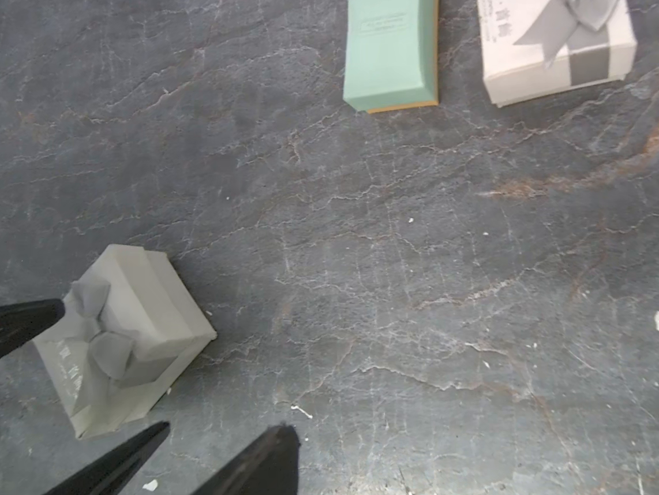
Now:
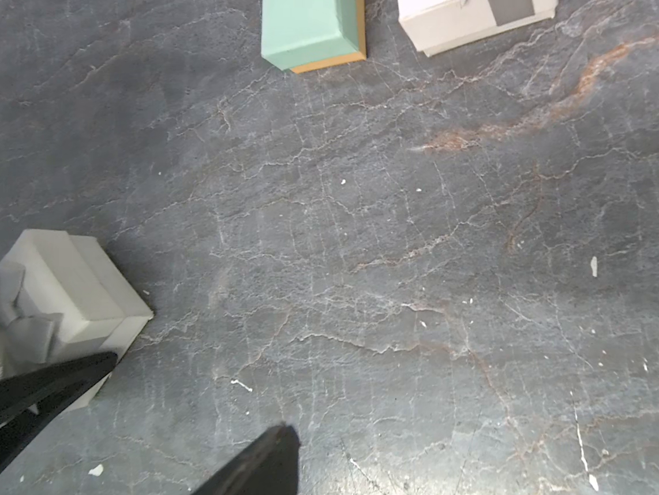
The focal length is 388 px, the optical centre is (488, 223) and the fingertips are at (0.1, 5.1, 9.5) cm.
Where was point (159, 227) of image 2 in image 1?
[225, 250]
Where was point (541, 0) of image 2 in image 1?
[617, 66]
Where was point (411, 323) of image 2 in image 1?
[474, 362]
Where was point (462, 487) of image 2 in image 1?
out of view
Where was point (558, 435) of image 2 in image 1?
[619, 484]
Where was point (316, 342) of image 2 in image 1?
[378, 374]
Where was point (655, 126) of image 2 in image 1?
out of view
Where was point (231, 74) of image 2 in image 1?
[302, 108]
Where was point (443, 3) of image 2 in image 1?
[527, 66]
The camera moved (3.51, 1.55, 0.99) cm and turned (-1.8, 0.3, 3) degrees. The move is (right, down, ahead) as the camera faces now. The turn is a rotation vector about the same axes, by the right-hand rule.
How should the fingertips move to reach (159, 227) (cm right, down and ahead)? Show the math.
In image 1: (225, 250)
Lens distortion: small
Corrected for the turn = (225, 250) rotated by (1.8, -0.3, -3) degrees = (224, 252)
Disparity in x = 224 - 159 = 65 px
Pixels from centre = 224 - 488 = -264 px
Depth = (focal length * move right - pixels from centre * move ahead) / disparity = (388 * 3.51 - (-264) * 0.99) / 65 = (1361.88 - (-261.36)) / 65 = 1623.24 / 65 = 25.0 cm
Right of the camera = (x - centre x) * depth / focal length = (159 - 488) * 25.0 / 388 = -21.2 cm
Down from the camera = (y - centre y) * depth / focal length = (227 - 223) * 25.0 / 388 = 0.3 cm
From the fingertips = (right, down, depth) - fingertips = (-21.2, 0.3, 25.0) - (0.1, 5.1, 9.5) = (-21.3, -4.8, 15.5) cm
Would the fingertips close on that exact spot? no
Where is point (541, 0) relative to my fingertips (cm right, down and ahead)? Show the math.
In image 1: (617, 66)
Lens distortion: small
Corrected for the turn = (617, 66) rotated by (1.8, -0.3, -3) degrees = (608, 45)
Disparity in x = 608 - 541 = 67 px
Pixels from centre = 608 - 488 = 120 px
Depth = (focal length * move right - pixels from centre * move ahead) / disparity = (388 * 3.51 - 120 * 0.99) / 67 = (1361.88 - 118.8) / 67 = 1243.08 / 67 = 18.6 cm
Right of the camera ~ 2.6 cm
Down from the camera ~ -10.0 cm
From the fingertips = (right, down, depth) - fingertips = (2.6, -10.0, 18.6) - (0.1, 5.1, 9.5) = (2.5, -15.1, 9.1) cm
Would the fingertips close on that exact spot? no
